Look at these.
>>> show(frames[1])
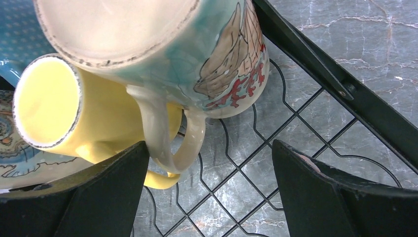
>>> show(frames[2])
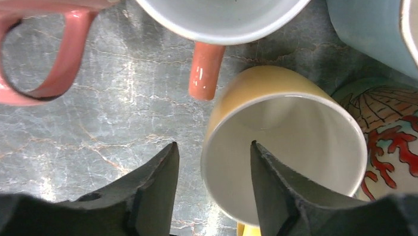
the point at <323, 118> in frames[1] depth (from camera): 0.200 m.
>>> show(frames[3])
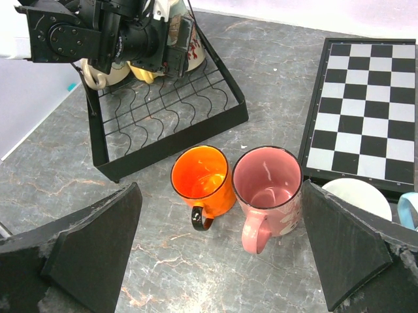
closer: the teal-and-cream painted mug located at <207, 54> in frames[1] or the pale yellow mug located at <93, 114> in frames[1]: The teal-and-cream painted mug.
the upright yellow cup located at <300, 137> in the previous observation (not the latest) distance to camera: 0.191 m.
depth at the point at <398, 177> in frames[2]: 0.112 m.
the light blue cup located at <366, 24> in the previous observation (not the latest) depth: 0.112 m.
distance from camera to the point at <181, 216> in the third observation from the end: 0.227 m.
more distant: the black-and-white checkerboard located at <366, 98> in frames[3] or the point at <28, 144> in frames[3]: The point at <28, 144> in frames[3].
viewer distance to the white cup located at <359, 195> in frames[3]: 0.322 m.
